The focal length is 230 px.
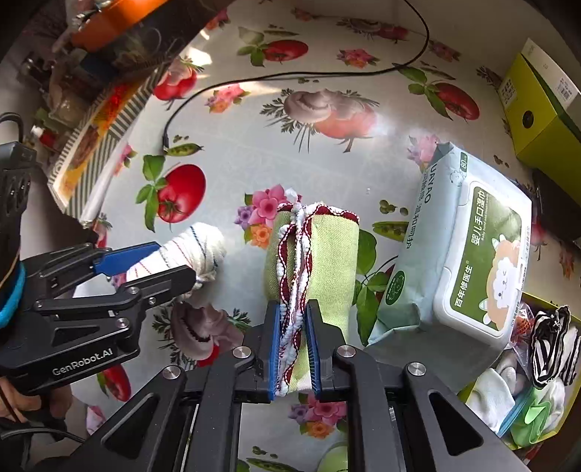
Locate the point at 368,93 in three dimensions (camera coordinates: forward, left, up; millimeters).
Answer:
(211, -87, 161)

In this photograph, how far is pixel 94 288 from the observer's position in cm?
22.0

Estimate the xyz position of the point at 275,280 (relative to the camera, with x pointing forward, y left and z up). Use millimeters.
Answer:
(117, 8, -23)

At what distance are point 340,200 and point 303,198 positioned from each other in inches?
1.23

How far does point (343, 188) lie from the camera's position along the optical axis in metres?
0.189

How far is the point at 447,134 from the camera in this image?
0.185m

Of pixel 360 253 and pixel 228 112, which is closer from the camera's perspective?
pixel 360 253

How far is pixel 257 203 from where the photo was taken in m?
0.200

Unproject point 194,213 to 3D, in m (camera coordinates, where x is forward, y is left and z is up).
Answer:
(0.210, 0.094, 0.022)

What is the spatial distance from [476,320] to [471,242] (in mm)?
44

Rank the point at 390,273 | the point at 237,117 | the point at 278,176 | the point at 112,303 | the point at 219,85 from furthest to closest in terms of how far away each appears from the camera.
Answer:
the point at 219,85
the point at 237,117
the point at 278,176
the point at 390,273
the point at 112,303

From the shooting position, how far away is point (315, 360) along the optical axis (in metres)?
0.074

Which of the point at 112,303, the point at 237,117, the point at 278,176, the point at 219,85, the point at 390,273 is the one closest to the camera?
the point at 112,303

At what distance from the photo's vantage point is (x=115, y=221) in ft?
0.765

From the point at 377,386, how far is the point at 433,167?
0.154 m

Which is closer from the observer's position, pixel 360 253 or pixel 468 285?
pixel 468 285

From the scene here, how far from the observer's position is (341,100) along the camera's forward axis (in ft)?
0.700

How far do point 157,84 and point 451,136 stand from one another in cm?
44.9

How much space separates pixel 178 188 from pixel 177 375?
0.674 ft

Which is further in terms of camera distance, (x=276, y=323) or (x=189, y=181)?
(x=189, y=181)

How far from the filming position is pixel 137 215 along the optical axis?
22.6 cm

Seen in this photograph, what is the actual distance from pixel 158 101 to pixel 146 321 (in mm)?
283

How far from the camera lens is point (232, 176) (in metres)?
0.211
